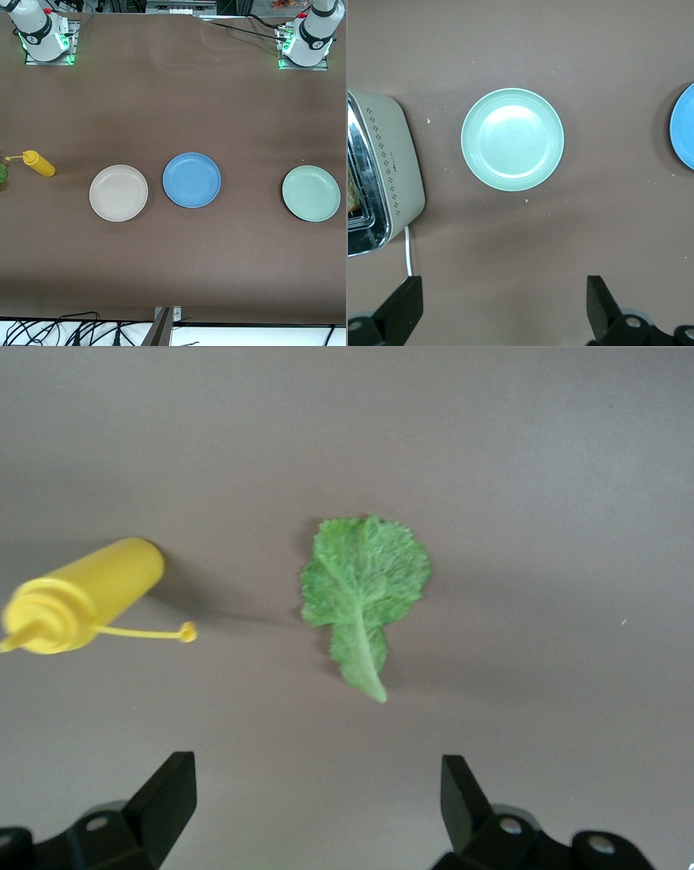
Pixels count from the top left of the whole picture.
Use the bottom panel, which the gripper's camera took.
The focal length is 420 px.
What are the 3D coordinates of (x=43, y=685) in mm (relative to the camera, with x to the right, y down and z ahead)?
(-308, 75, 417)

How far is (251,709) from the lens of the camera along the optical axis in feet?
1.45

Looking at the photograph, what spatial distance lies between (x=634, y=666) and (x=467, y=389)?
13.36 inches

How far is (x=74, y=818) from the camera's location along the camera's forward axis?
18.82 inches

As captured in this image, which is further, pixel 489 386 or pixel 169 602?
pixel 169 602

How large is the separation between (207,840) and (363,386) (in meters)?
0.52

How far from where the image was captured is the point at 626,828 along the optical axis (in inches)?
21.16

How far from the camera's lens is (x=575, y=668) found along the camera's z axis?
1.469ft

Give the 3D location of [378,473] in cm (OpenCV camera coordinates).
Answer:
(2.4, -12.0, 36.6)

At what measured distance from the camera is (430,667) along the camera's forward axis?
0.44m

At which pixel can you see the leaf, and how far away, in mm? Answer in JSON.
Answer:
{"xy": [363, 584], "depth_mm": 379}

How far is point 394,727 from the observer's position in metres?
0.46

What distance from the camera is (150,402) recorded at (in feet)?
1.10

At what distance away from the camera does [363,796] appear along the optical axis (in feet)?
1.61

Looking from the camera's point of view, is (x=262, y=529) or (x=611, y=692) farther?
(x=611, y=692)

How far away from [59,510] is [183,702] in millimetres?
211

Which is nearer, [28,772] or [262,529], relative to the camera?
[262,529]

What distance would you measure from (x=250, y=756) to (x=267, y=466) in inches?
12.00
